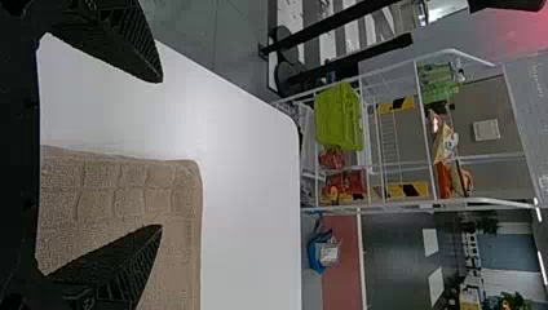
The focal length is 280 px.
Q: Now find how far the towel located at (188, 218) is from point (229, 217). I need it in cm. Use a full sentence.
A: The distance from point (229, 217) to the towel located at (188, 218) is 6.5 centimeters.
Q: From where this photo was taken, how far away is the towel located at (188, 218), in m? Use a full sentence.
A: Relative to the camera, the towel located at (188, 218) sits at a depth of 0.313 meters.
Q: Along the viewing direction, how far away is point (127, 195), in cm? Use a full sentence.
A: Relative to the camera, point (127, 195) sits at a depth of 26.2 centimeters.
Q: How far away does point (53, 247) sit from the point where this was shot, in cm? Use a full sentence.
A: The z-distance from the camera to point (53, 247) is 21.1 centimeters.
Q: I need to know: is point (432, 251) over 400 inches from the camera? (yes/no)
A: No.
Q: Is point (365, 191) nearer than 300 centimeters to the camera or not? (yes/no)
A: Yes.
